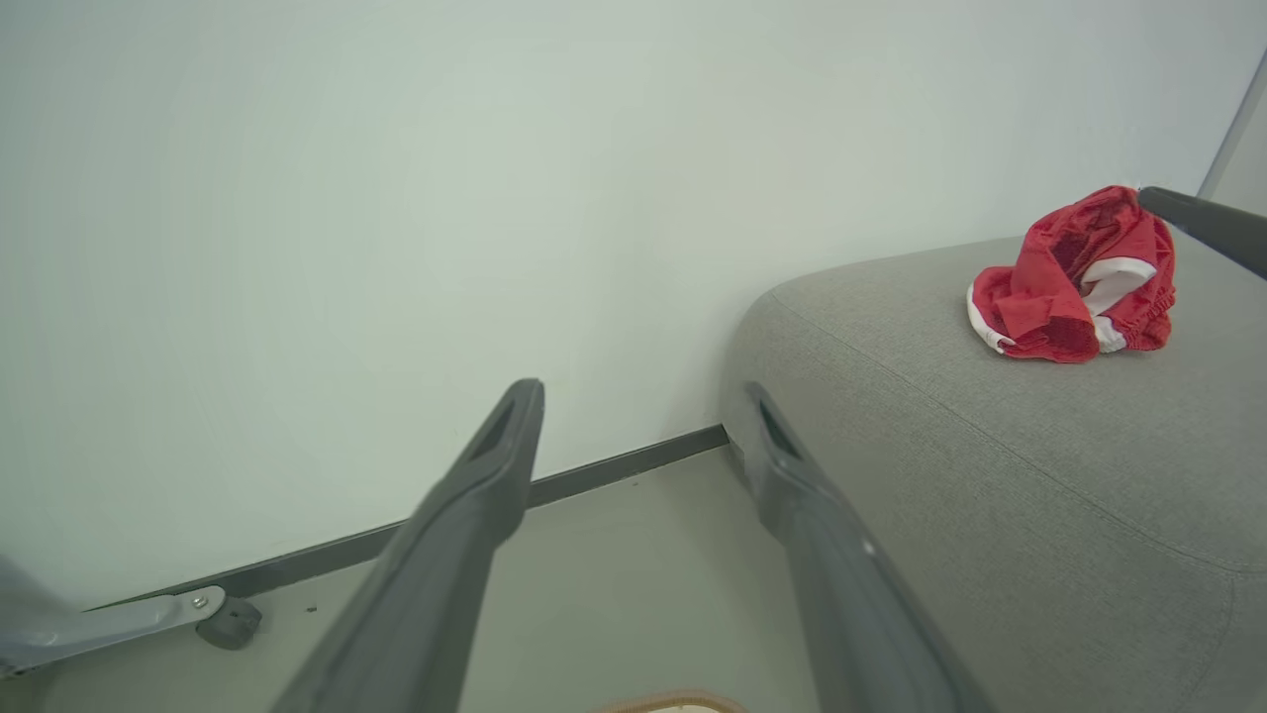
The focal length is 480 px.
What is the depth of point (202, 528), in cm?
54.6
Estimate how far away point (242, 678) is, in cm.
52.5
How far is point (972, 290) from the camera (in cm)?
49.5
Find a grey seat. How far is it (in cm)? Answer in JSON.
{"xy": [989, 445], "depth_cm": 39.0}
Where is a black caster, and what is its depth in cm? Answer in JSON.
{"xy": [229, 622], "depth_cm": 53.9}
